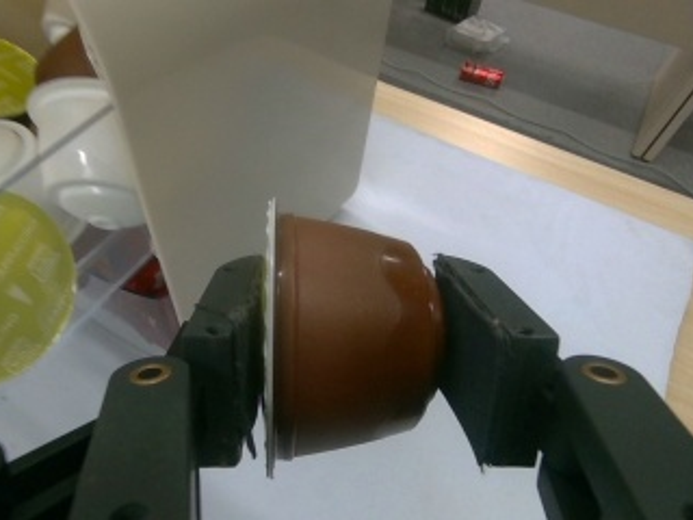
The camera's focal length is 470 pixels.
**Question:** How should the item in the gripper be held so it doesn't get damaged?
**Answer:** Grip it gently and evenly so that the thin lid isn't punctured and the plastic cup isn't crushed.

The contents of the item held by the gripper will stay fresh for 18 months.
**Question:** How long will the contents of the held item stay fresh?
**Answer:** They will stay fresh for 18 months.

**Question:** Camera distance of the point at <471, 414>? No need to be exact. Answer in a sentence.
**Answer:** The point at <471, 414> lies at roughly 8 centimeters from the camera.

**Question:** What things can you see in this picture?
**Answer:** There is a brown capsule in a black gripper, white capsules and green lids behind clear plastic, a pale upright panel, a white sheet on a wooden surface, and a red can on the floor.

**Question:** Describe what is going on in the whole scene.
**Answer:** A black two-fingered gripper is holding a brown capsule sideways above a white-covered surface with a wooden edge. To the left, more capsules sit behind clear plastic beside a pale upright panel. In the background there is a grey floor with a cable and a few items lying on it.

